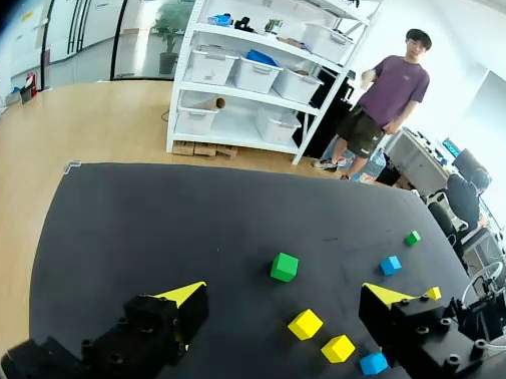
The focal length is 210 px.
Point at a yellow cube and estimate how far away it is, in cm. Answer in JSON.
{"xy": [306, 324], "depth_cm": 24.5}
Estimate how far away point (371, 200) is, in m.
0.583
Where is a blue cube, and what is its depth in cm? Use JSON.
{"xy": [375, 362], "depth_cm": 23.0}
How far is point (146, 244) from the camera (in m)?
0.250
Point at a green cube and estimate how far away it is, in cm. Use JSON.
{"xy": [286, 265], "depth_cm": 29.7}
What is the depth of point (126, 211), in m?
0.264
